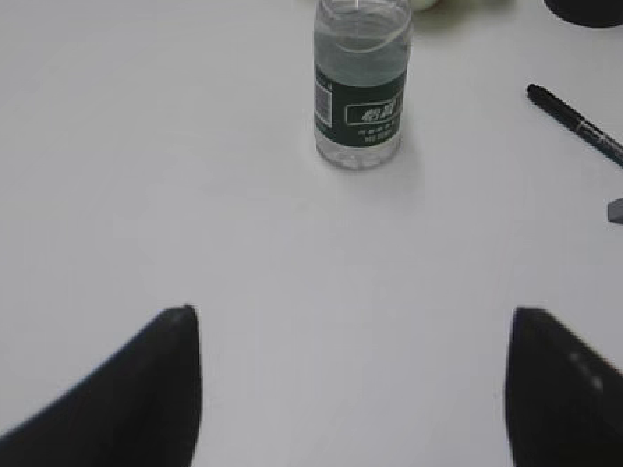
(1) Estimate depth: the surface at (x=264, y=96). In mm, please. No need to be exact.
Solution: 503mm
(2) camera to the surface at (x=424, y=89) distance pls
In mm, please. No need to be exact.
Solution: 505mm
(3) Give me the depth of the surface at (x=95, y=360). In mm, please. No need to be exact.
Solution: 383mm
(4) Between the surface at (x=404, y=460) and the surface at (x=29, y=338), how far is it, in mm? No need to be exact.
Solution: 212mm
(5) Pick the farther one: the surface at (x=404, y=460) or the surface at (x=211, y=11).
Solution: the surface at (x=211, y=11)
(6) Give me the range from the camera to the surface at (x=29, y=338). In mm, please. No need to be exact.
Solution: 391mm
(7) Calculate the distance from the surface at (x=609, y=464) to the surface at (x=211, y=11). In mm, please. No need to be exact.
Solution: 540mm
